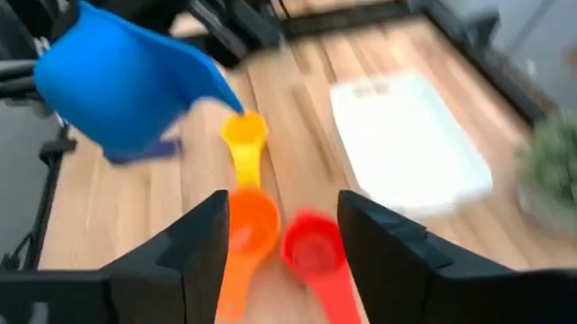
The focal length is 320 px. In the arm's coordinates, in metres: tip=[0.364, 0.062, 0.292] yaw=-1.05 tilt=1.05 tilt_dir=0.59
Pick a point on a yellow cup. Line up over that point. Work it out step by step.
Yellow cup: pixel (244, 137)
Spot straight below the gripper: below the image
Gap right in the image ≈ -0.062 m
Gap up in the image ≈ 0.272 m
Image right, in the arm's axes = (cos(yaw), sin(yaw)) = (cos(-1.05), sin(-1.05)) = (0.498, -0.867)
Image up, in the arm's axes = (-sin(yaw), cos(yaw)) = (0.867, 0.498)
Move = gap right * image right + gap up * image up = -0.062 * (0.498, -0.867) + 0.272 * (0.867, 0.498) = (0.205, 0.189) m
Target = tip + move = (0.364, 0.062) + (0.205, 0.189) = (0.569, 0.251) m
Distance to move = sqrt(0.205^2 + 0.189^2) = 0.279 m
Lined up before moving (within 0.02 m)? 0.279 >= 0.02, so no
